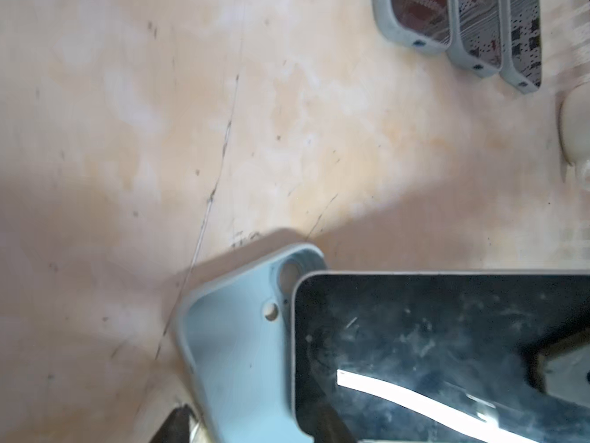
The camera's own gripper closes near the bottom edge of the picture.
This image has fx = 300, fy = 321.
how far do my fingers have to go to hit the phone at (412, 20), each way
Right: 10.4 cm, up: 12.7 cm, forward: 16.9 cm.
